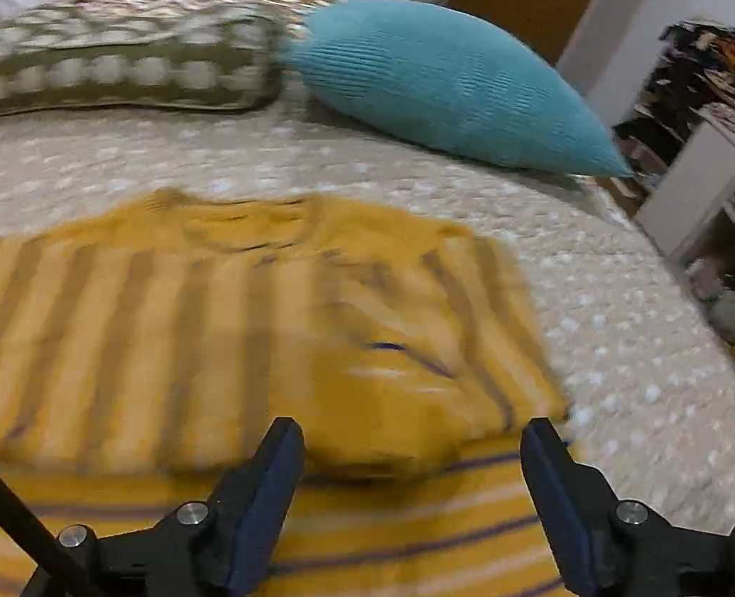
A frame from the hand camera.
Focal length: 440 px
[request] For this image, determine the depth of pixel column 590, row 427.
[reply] Maybe 274 mm.
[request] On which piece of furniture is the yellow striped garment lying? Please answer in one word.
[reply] Bed
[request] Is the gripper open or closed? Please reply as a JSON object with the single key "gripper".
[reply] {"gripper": "open"}
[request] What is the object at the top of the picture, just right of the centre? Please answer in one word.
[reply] Pillow
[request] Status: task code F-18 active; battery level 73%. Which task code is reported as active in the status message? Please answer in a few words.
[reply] Task code F-18
